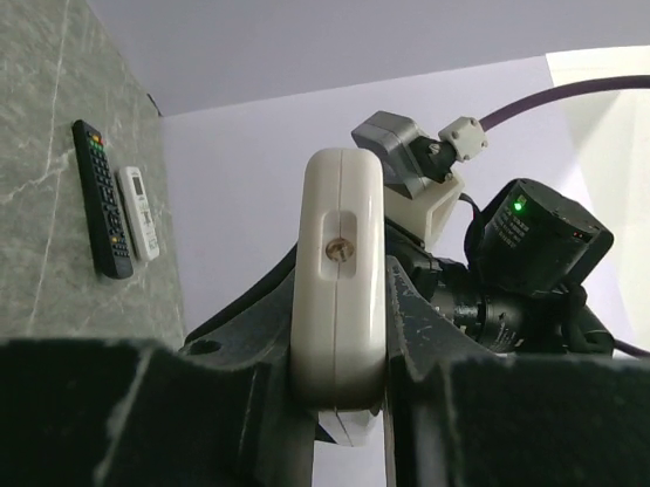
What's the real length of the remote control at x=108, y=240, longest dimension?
Probably 18.6 centimeters.
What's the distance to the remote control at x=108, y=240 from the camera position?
The remote control at x=108, y=240 sits about 50.0 centimeters away.
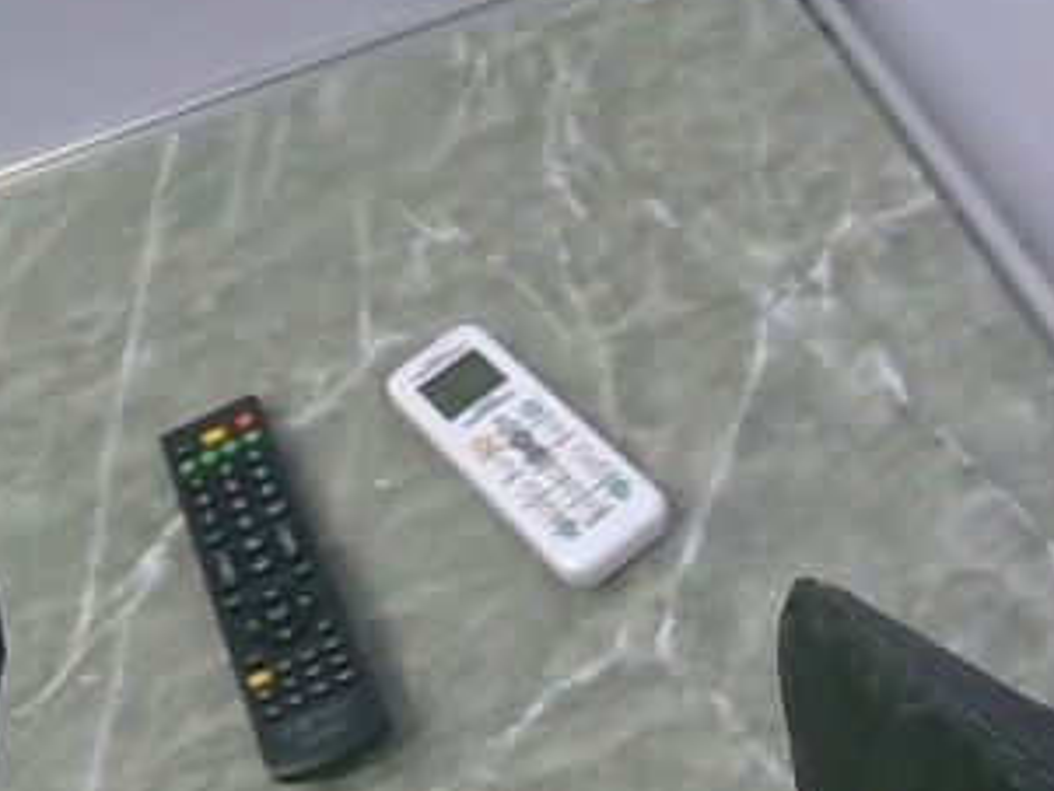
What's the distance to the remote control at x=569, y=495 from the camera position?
The remote control at x=569, y=495 sits about 52.2 centimeters away.
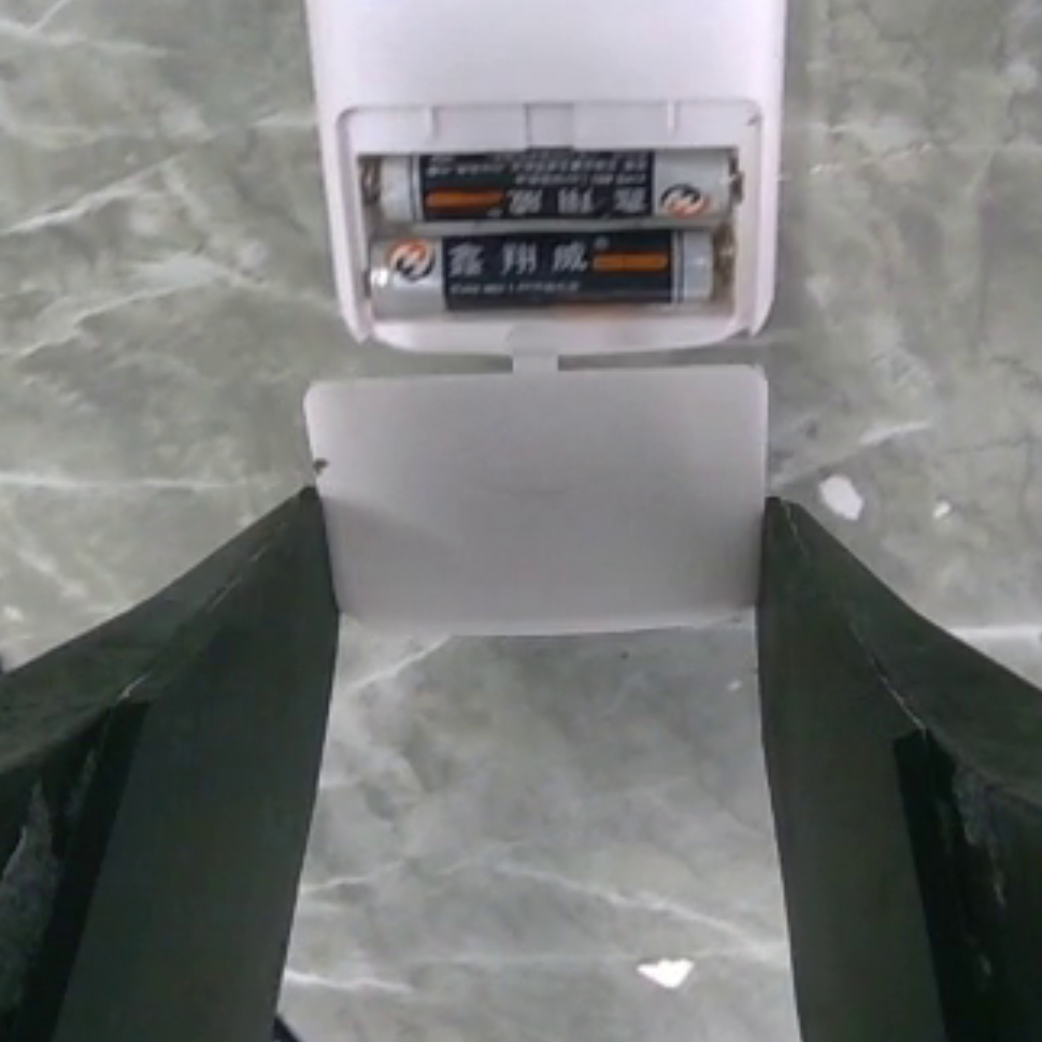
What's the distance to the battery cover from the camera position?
The battery cover sits about 14.2 centimeters away.
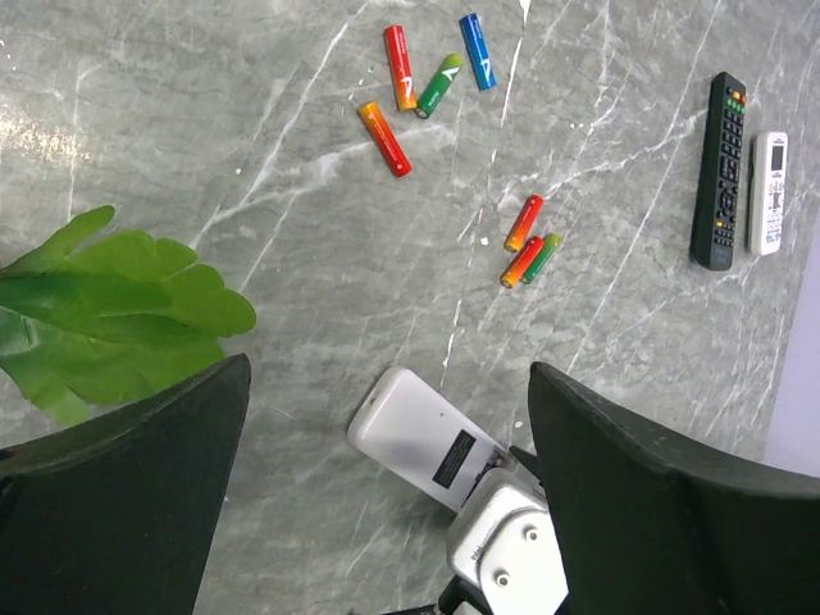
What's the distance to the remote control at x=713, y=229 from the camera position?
The remote control at x=713, y=229 sits about 47.1 centimeters away.
